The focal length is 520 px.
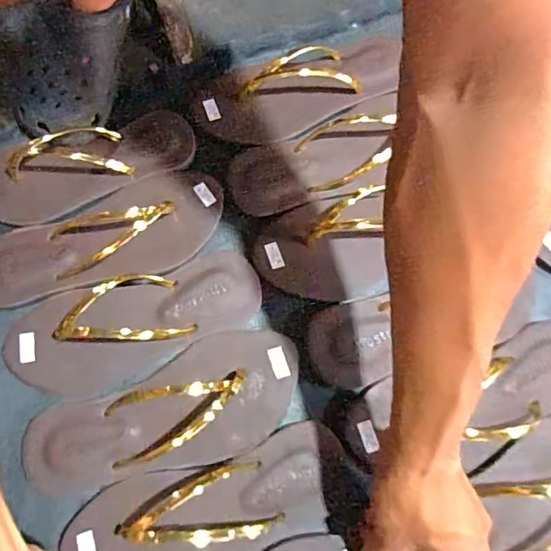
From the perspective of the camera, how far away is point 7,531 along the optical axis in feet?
1.062

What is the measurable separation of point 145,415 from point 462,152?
32.5cm

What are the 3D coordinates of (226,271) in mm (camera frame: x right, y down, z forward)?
(-49, -6, 479)

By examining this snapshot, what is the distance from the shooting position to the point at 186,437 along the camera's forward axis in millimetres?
446

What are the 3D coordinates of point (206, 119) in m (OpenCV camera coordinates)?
(-0.074, -0.164, 0.518)

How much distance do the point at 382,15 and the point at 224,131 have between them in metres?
0.238

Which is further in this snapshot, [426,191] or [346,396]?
[346,396]

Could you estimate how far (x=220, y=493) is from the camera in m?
0.439

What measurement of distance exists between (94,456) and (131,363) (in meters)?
0.079

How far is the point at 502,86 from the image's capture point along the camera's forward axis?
0.239m

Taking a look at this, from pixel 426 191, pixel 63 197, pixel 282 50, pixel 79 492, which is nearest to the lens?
pixel 426 191

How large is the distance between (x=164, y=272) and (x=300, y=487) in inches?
8.36

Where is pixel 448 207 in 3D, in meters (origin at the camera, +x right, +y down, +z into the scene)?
(0.084, -0.036, 0.274)

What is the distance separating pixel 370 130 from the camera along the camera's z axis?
0.517 metres

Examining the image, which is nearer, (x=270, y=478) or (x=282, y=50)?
(x=270, y=478)

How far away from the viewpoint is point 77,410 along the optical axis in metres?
0.437

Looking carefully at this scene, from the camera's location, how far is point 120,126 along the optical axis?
1.649 ft

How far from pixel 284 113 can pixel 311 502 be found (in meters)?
0.352

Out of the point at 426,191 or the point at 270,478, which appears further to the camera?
the point at 270,478

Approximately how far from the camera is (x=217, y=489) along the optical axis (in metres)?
0.439

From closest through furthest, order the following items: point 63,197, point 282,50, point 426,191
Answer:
point 426,191
point 63,197
point 282,50

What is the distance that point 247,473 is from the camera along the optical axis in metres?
0.446

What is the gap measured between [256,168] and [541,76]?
0.306m
